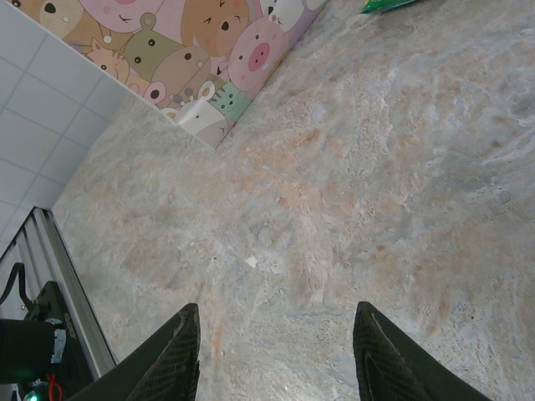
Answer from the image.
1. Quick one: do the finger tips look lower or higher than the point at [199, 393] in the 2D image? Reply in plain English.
The finger tips are higher in the 2D image.
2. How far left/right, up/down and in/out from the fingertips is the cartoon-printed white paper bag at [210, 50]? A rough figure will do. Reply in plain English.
Approximately 2 inches to the left, 3 inches up and 10 inches forward.
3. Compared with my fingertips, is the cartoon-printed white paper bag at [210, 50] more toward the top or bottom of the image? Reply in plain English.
The cartoon-printed white paper bag at [210, 50] is nearer the top of the image than the fingertips.
